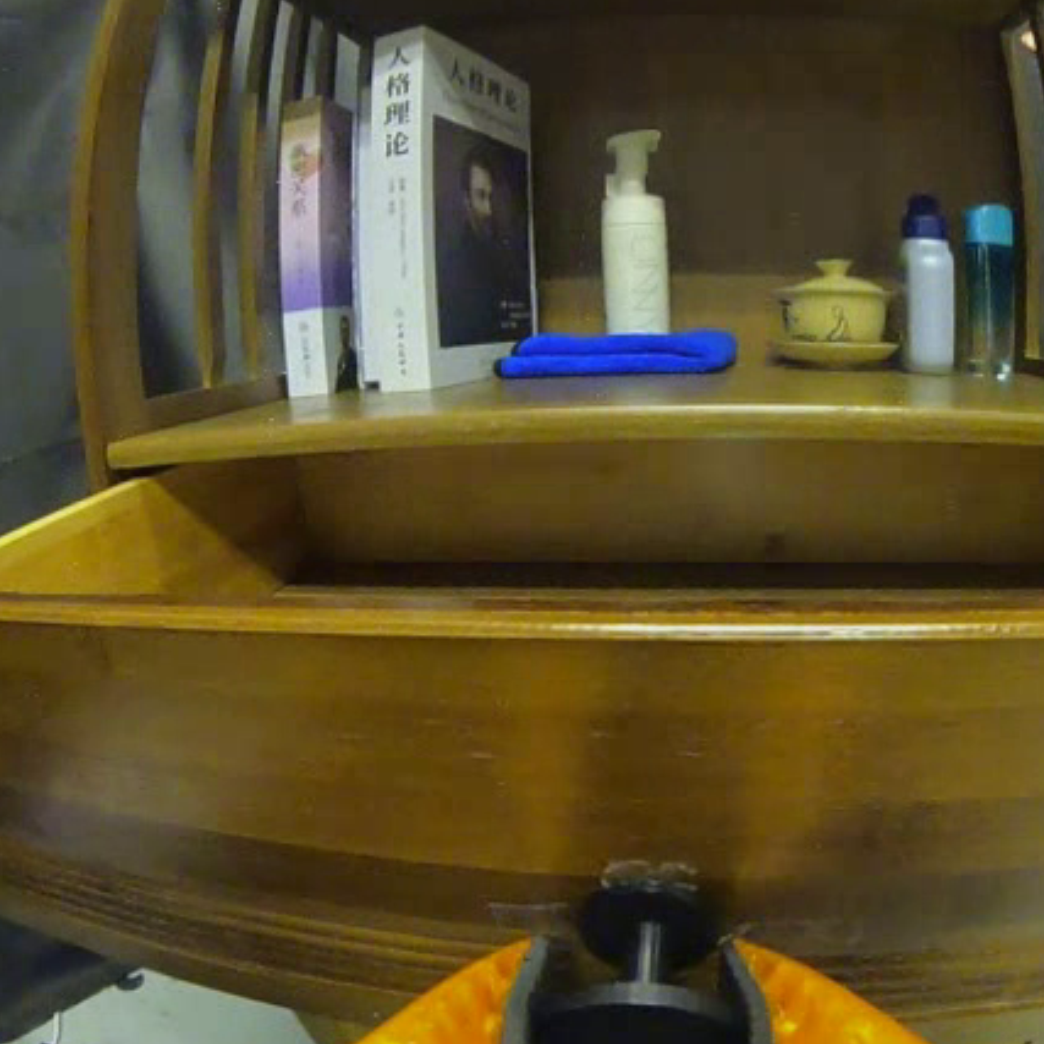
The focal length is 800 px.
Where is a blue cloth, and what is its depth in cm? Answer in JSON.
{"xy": [561, 353], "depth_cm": 47.3}
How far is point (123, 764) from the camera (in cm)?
14.5
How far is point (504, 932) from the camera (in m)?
0.15
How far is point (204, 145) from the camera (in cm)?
32.8
